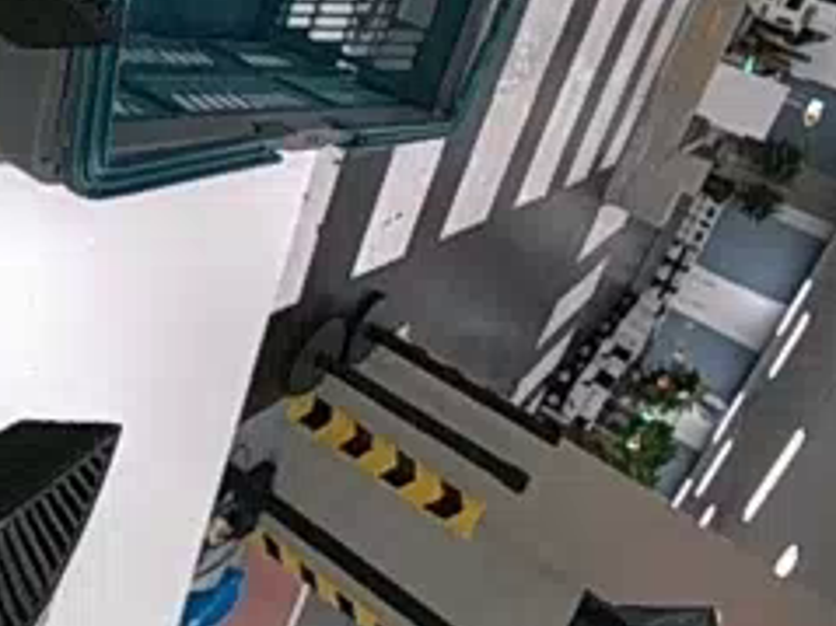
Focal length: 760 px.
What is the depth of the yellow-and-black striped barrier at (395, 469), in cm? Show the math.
Actual size ≈ 80.2 cm
Edge pixels: (291, 402), (478, 524)
Size in pixels = √((478 - 291)² + (524 - 402)²) = 223 px
Depth = focal length × actual size / size in pixels = 760 × 80.2 / 223 = 273.3 cm
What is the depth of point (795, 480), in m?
7.221
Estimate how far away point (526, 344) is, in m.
6.623
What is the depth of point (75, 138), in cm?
22.1
